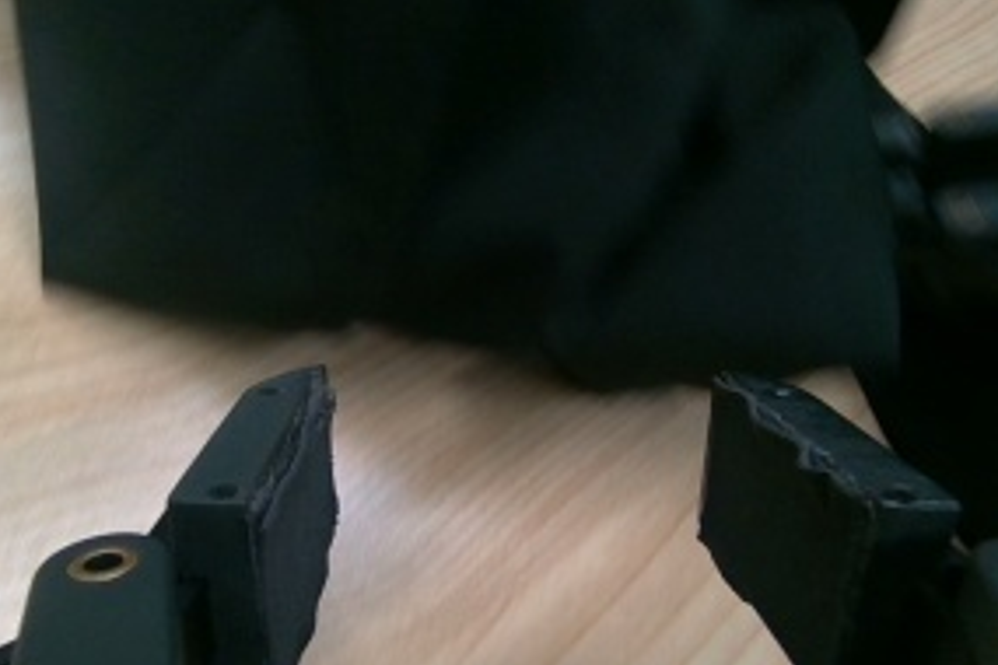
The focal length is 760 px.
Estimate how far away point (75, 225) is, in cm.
13.7
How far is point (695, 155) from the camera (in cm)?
13.9
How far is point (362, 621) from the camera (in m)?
0.13
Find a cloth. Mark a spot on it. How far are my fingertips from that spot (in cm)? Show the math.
Where the fingertips would meet: at (512, 430), depth ≈ 11.2 cm
Cloth: at (456, 176), depth ≈ 13.6 cm
Forward = object depth − fingertip depth = 13.6 − 11.2 = 2.4 cm
Right of the fingertips ≈ -0.8 cm
Down from the fingertips ≈ -4.5 cm
Straight-line distance = √(forward² + right² + down²) = √(2.4² + (-0.8)² + (-4.5)²) = 5.2 cm
